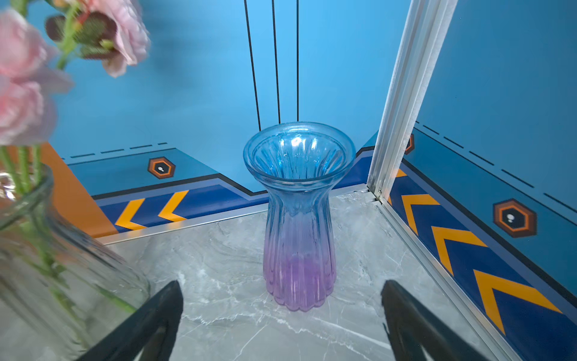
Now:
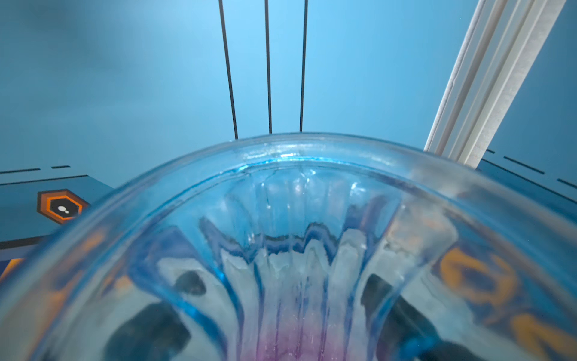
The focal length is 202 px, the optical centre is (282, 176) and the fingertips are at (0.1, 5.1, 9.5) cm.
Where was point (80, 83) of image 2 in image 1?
[175, 94]
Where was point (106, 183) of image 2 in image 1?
[185, 152]
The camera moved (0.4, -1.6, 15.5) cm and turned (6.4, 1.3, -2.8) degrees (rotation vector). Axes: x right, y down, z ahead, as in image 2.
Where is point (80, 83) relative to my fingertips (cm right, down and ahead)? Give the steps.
Same point in image 1: (175, 94)
Lens distortion: small
Corrected for the turn = (175, 94) rotated by (-6.4, -1.3, 2.8) degrees = (177, 113)
Shift in x = 177 - 80 = 97 px
Pixels from centre = 177 - 282 = -105 px
Depth = (focal length * move right - pixels from centre * move ahead) / shift = (202 * 0.4 - (-105) * 15.5) / 97 = (80.8 - (-1627.5)) / 97 = 1708.3 / 97 = 17.6 cm
Right of the camera ≈ -17.6 cm
Down from the camera ≈ -7.5 cm
From the fingertips = (right, down, depth) - fingertips = (-17.6, -7.5, 17.6) - (0.1, 5.1, 9.5) = (-17.7, -12.6, 8.1) cm
Is that point where the fingertips would close? no
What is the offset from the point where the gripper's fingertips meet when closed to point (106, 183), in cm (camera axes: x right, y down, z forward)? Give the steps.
Same point in image 1: (185, 152)
Lens distortion: small
Corrected for the turn = (185, 152) rotated by (-6.4, -1.3, 2.8) degrees = (181, 170)
Shift in x = 181 - 106 = 75 px
Pixels from centre = 181 - 282 = -101 px
Depth = (focal length * move right - pixels from centre * move ahead) / shift = (202 * 0.4 - (-101) * 15.5) / 75 = (80.8 - (-1565.5)) / 75 = 1646.3 / 75 = 22.0 cm
Right of the camera = (x - centre x) * depth / focal length = (106 - 282) * 22.0 / 202 = -19.2 cm
Down from the camera = (y - centre y) * depth / focal length = (183 - 176) * 22.0 / 202 = 0.8 cm
From the fingertips = (right, down, depth) - fingertips = (-19.2, 0.8, 22.0) - (0.1, 5.1, 9.5) = (-19.3, -4.3, 12.5) cm
Is that point where the fingertips would close? no
